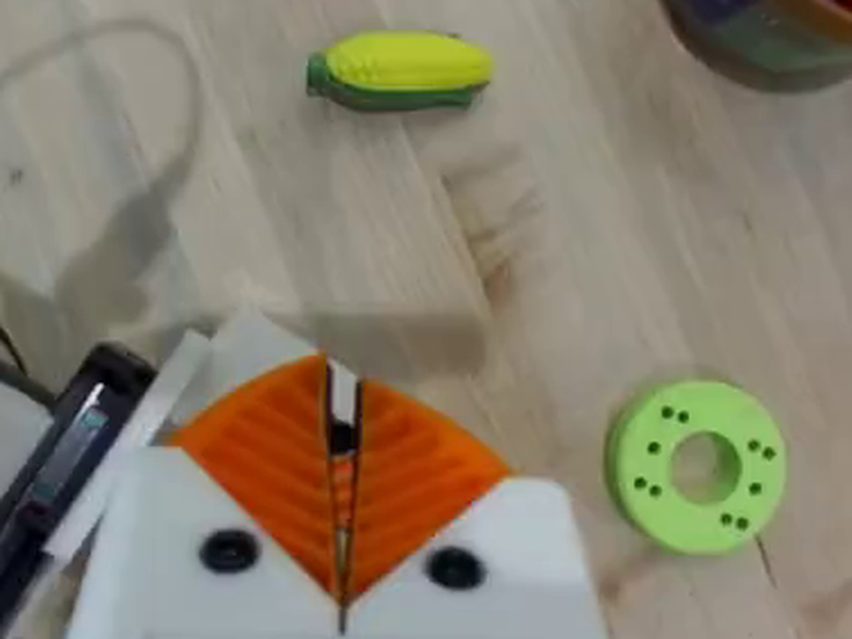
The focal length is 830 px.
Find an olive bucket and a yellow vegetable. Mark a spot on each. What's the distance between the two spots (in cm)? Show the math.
Olive bucket: pixel (785, 21), depth ≈ 36.4 cm
Yellow vegetable: pixel (399, 69), depth ≈ 39.2 cm
Offset in the image plane ≈ 16.7 cm
Depth offset = 39.2 − 36.4 = 2.8 cm
Total distance = √(offset in the image plane² + depth offset²) = √(16.7² + 2.8²) = 16.9 cm
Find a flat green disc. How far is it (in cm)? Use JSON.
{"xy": [694, 465], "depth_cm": 43.5}
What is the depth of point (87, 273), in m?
0.413
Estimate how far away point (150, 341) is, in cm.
41.5
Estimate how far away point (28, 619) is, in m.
0.241
